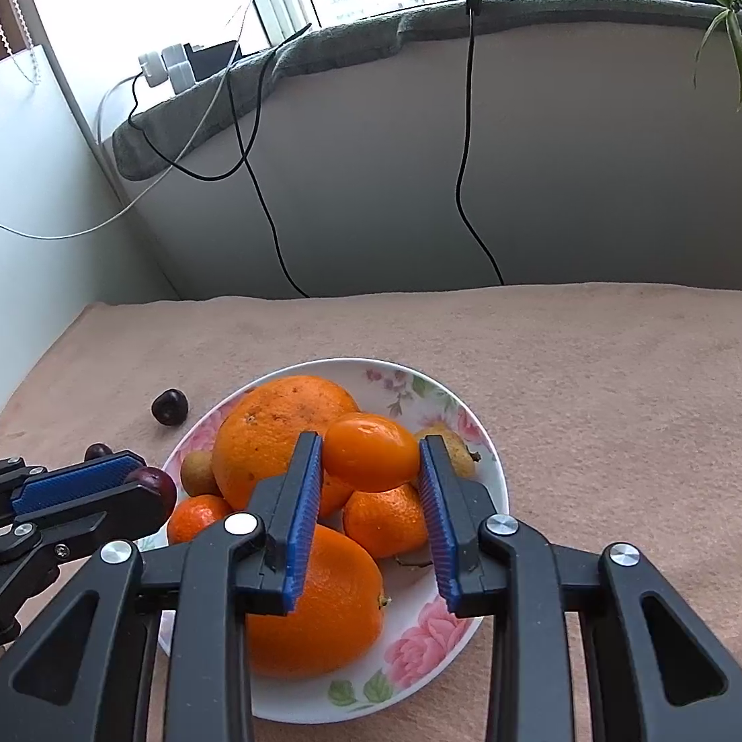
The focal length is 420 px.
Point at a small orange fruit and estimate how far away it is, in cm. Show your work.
Pixel: (369, 451)
Edge pixels: (366, 490), (377, 414)
Size in pixels = √((377 - 366)² + (490 - 414)²) = 77 px
Actual size ≈ 2.2 cm
Distance from the camera = focal length · actual size / size in pixels = 420 · 2.2 / 77 = 12.0 cm
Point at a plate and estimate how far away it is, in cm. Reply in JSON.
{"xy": [421, 640], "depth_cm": 11.9}
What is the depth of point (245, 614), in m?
0.064
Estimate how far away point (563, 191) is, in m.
0.334
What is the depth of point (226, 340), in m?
0.327
